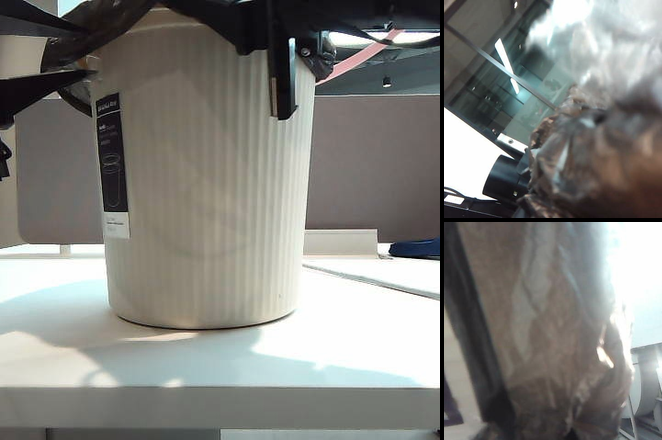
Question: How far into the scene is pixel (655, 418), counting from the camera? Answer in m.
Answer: 4.612

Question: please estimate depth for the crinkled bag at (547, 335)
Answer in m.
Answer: 0.087

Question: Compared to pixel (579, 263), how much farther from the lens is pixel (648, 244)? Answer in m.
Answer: 2.946

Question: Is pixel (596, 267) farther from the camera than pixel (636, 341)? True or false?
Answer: False.

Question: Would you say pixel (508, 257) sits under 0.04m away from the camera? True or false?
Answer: False.

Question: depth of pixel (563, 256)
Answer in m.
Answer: 0.083

